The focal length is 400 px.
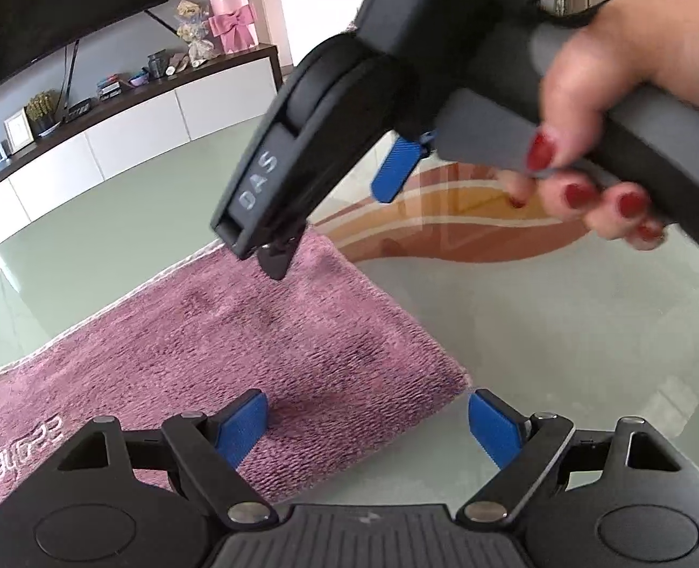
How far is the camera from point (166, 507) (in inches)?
2.26

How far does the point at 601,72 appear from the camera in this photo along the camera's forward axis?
0.08 meters

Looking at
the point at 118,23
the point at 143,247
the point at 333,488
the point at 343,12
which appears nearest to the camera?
the point at 333,488

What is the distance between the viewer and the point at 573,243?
235 mm

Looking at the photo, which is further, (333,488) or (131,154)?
(131,154)

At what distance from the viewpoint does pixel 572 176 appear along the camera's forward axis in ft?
0.36

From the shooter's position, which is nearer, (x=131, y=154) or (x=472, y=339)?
(x=472, y=339)

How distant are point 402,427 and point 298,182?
10.0 centimetres

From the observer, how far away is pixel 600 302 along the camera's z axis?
19.7 cm

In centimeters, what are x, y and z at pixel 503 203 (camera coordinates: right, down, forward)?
(11.1, -5.9, 27.6)

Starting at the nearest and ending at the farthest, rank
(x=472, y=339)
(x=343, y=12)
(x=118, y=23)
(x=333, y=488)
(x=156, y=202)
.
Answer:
(x=333, y=488) < (x=472, y=339) < (x=156, y=202) < (x=118, y=23) < (x=343, y=12)

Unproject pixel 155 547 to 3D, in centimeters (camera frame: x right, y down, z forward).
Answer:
(-3.1, 4.1, 4.8)

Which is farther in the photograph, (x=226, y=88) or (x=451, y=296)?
(x=226, y=88)

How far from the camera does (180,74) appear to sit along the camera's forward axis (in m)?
1.29

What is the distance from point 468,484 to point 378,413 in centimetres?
4.7

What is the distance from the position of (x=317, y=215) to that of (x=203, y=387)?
15.4cm

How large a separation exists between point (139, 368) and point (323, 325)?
0.10 meters

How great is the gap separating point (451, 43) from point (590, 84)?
4.2cm

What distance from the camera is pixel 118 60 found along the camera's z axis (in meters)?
1.31

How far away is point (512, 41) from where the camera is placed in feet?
0.32

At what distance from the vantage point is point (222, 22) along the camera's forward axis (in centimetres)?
131.6

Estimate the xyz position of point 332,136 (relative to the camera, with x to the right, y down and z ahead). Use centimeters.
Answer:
(-0.5, -4.5, 11.8)
